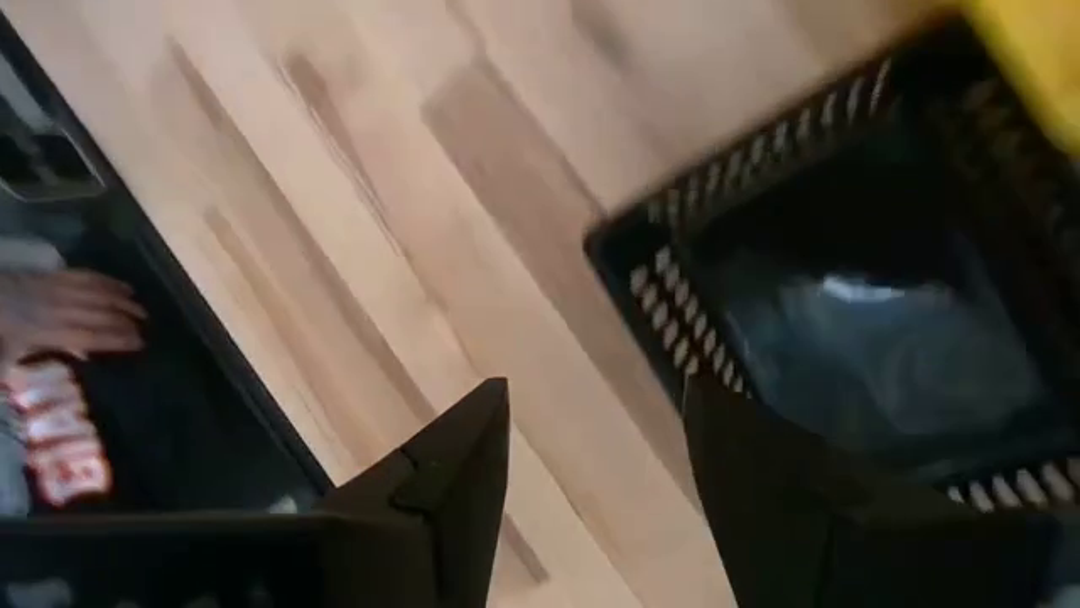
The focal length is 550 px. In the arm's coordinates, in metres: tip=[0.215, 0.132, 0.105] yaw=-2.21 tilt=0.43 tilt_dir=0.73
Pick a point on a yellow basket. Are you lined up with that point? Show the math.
Yellow basket: at (1030, 27)
Going straight down, the gripper lands at: (699, 277)
Gap right in the image: about 0.088 m
Gap up in the image: about 0.083 m
Image right, in the arm's axes = (cos(yaw), sin(yaw)) = (cos(-2.21), sin(-2.21)) = (-0.597, -0.803)
Image up, in the arm's axes = (-sin(yaw), cos(yaw)) = (0.803, -0.597)
Move = gap right * image right + gap up * image up = 0.088 * (-0.597, -0.803) + 0.083 * (0.803, -0.597) = (0.014, -0.120) m
Target = tip + move = (0.215, 0.132) + (0.014, -0.120) = (0.229, 0.012) m
Distance to move = sqrt(0.014^2 + (-0.120)^2) = 0.121 m
Lined up (within 0.02 m)? 0.121 >= 0.02, so no
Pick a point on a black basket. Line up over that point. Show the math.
Black basket: at (917, 141)
Going straight down, the gripper lands at: (699, 277)
Gap right in the image: about 0.065 m
Gap up in the image: about 0.052 m
Image right, in the arm's axes = (cos(yaw), sin(yaw)) = (cos(-2.21), sin(-2.21)) = (-0.597, -0.803)
Image up, in the arm's axes = (-sin(yaw), cos(yaw)) = (0.803, -0.597)
Move = gap right * image right + gap up * image up = 0.065 * (-0.597, -0.803) + 0.052 * (0.803, -0.597) = (0.003, -0.083) m
Target = tip + move = (0.215, 0.132) + (0.003, -0.083) = (0.218, 0.049) m
Distance to move = sqrt(0.003^2 + (-0.083)^2) = 0.083 m
Lined up to begin with (within 0.02 m)? 0.083 >= 0.02, so no
